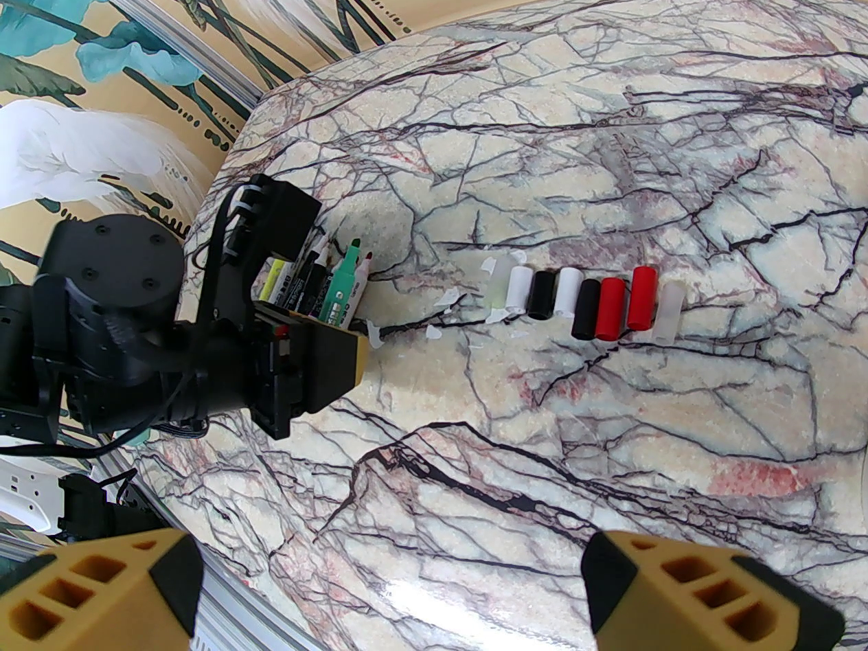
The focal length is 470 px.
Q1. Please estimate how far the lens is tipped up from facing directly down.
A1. about 38°

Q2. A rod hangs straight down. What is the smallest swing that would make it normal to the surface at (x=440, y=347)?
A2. about 0°

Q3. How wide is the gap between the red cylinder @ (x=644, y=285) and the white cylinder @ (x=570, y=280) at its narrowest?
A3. about 0.04 m

